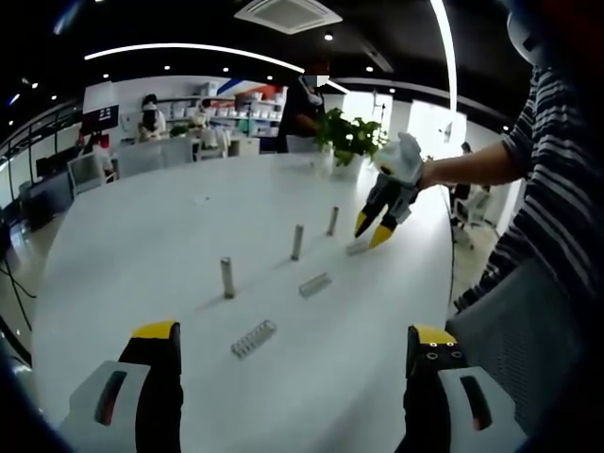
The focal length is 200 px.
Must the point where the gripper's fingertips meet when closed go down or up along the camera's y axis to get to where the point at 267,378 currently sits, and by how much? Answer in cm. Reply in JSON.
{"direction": "down", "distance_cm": 7.6}

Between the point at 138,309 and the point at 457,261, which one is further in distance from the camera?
the point at 457,261

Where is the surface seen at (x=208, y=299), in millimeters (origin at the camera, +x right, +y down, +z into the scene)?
(-114, 81, 224)

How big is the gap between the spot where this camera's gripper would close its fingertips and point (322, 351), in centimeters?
9.6

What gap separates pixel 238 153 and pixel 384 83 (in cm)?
424.5

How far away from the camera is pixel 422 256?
1.204ft

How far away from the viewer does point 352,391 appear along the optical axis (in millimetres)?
143

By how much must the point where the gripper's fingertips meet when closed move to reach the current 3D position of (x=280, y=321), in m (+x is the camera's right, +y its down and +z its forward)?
(-0.024, 0.041, 0.099)

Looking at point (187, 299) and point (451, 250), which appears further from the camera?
point (451, 250)

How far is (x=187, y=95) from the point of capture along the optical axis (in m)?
3.611

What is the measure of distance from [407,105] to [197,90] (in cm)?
544.4

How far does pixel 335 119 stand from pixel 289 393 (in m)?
0.969

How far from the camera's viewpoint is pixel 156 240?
0.313 meters

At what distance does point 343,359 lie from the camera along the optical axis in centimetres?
17.6

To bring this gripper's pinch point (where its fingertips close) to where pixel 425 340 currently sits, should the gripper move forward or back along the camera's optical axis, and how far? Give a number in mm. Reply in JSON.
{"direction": "back", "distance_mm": 38}

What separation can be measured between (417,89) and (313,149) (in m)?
4.472

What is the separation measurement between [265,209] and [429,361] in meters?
0.453

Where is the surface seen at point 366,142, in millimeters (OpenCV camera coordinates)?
(298, -408, 776)

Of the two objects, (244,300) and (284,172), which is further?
(284,172)

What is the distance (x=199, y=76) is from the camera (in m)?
3.521

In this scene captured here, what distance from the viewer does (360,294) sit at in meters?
0.263

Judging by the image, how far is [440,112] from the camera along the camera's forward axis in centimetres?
328.4

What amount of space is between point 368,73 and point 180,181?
17.757 feet

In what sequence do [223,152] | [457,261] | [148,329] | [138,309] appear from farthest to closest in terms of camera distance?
[223,152], [457,261], [138,309], [148,329]

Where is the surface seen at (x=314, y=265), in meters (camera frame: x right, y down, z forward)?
(0.025, 0.048, 0.312)

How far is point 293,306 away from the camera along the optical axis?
23.6cm

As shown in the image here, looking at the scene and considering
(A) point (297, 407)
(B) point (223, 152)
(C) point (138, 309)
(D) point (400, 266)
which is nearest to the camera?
(A) point (297, 407)
